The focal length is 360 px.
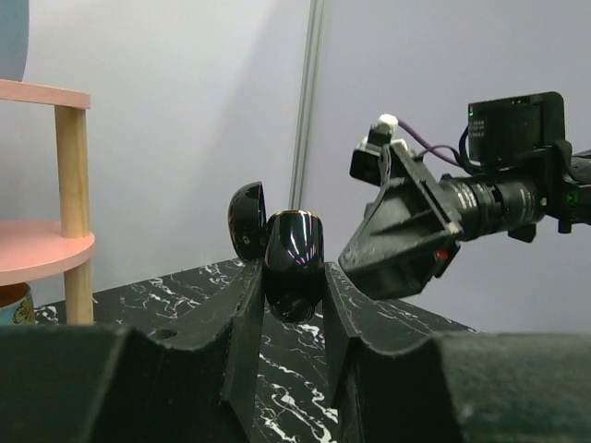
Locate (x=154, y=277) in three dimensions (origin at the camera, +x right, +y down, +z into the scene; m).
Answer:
(-0.313, 0.115, 0.790)

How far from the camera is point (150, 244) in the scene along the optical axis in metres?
0.766

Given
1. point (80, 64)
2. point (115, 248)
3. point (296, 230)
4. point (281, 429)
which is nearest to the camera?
point (296, 230)

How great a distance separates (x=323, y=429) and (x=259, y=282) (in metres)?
0.392

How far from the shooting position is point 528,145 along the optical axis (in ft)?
0.975

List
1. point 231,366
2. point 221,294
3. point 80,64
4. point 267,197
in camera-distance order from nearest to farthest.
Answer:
point 231,366, point 221,294, point 80,64, point 267,197

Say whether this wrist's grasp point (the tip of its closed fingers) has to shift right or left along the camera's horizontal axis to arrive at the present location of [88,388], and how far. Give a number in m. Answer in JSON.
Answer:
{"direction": "left", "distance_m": 0.016}

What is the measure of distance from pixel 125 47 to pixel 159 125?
147 millimetres

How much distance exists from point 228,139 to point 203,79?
14.5 centimetres

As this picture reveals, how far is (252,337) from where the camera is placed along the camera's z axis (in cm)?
10.0

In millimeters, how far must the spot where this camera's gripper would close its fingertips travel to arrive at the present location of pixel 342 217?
834

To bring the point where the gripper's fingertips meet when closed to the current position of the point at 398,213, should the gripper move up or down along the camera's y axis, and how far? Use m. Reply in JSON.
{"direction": "up", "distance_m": 0.028}

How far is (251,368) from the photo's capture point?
0.328 feet

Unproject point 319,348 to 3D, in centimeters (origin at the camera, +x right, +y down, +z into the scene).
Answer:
(3.7, 20.6, 59.9)

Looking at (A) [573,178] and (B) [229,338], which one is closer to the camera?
(B) [229,338]

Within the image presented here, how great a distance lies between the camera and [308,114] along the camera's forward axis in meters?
1.001

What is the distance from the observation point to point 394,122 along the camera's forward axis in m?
0.360

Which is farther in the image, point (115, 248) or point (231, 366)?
point (115, 248)

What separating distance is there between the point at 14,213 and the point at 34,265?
311 millimetres

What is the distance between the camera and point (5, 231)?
42.3cm

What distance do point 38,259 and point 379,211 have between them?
33.6 cm

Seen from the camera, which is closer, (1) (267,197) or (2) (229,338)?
(2) (229,338)

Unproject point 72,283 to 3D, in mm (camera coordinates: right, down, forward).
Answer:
(-274, 72, 436)

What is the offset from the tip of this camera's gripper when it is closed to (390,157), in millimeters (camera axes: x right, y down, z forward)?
(79, -75, 149)

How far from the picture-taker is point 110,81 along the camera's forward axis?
2.059 feet

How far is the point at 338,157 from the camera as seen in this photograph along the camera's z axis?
0.959 meters

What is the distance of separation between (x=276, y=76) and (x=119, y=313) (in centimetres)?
65.8
